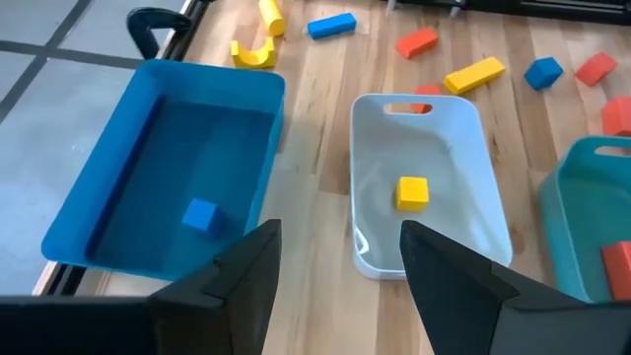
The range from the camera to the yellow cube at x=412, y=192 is 356 mm.
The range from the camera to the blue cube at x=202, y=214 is 340 mm.
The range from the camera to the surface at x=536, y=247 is 361 mm.
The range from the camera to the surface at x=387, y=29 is 521 mm.
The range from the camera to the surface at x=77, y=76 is 1562 mm.
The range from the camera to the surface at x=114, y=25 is 1737 mm.
